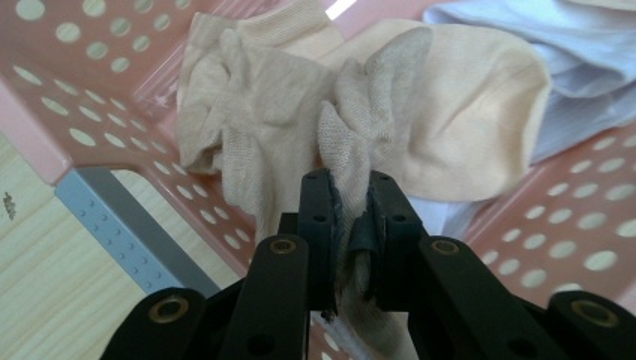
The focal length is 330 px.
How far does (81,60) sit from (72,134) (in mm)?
54

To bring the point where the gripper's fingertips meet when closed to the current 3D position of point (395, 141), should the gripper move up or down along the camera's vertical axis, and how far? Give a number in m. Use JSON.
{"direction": "up", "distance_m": 0.022}

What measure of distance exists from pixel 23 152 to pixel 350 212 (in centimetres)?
10.2

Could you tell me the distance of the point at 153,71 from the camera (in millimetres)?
177

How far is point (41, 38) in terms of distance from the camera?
0.407 feet

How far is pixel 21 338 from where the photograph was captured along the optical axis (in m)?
0.183

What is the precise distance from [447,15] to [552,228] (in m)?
0.111

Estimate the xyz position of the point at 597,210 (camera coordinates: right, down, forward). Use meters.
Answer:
(0.105, 0.011, 0.122)

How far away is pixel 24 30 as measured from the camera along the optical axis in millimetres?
118

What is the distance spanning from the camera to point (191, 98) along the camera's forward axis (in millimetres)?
167

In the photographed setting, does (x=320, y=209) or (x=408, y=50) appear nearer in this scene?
(x=320, y=209)

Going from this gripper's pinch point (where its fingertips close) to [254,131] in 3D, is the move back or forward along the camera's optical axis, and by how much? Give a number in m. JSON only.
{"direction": "forward", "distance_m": 0.035}

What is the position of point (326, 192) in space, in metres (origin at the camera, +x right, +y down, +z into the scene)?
(0.002, 0.003, 0.091)

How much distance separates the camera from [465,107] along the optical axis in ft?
0.488

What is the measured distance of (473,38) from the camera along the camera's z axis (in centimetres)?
14.4

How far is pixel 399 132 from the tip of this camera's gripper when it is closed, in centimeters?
3.7

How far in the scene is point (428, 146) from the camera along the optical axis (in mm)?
151

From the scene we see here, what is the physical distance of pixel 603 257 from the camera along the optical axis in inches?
4.12

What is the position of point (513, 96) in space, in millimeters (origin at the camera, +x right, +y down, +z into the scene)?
(89, -38, 148)

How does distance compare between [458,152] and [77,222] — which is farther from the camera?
[77,222]

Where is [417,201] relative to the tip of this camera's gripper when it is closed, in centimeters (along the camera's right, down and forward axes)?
(4.0, 0.3, 4.7)

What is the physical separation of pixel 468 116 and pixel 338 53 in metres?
0.069

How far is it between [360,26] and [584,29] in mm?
111

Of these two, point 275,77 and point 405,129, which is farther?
point 275,77

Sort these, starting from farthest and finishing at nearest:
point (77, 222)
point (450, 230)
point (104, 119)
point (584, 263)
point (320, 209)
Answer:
point (77, 222), point (450, 230), point (104, 119), point (584, 263), point (320, 209)

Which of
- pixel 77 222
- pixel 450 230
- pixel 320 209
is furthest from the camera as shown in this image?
pixel 77 222

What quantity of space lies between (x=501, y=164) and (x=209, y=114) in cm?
14.0
